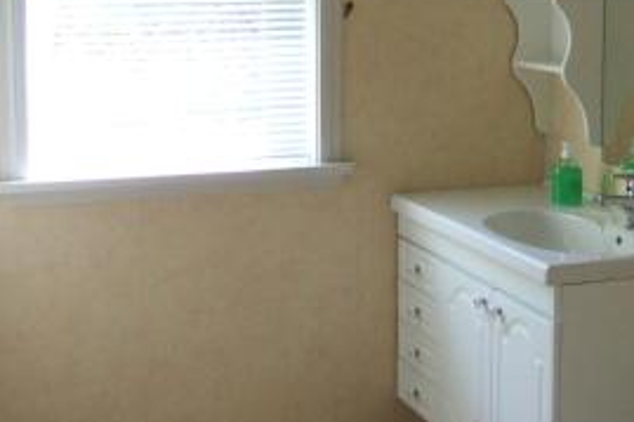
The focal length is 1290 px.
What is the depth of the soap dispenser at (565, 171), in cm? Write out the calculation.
Edge pixels: (566, 143), (565, 207)
Physical size ~ 17.8 cm
Size in the image = sqrt((566 - 565)**2 + (207 - 143)**2) = 64 px
Depth = focal length * physical size / size in the image = 1290 * 17.8 / 64 = 358.8 cm
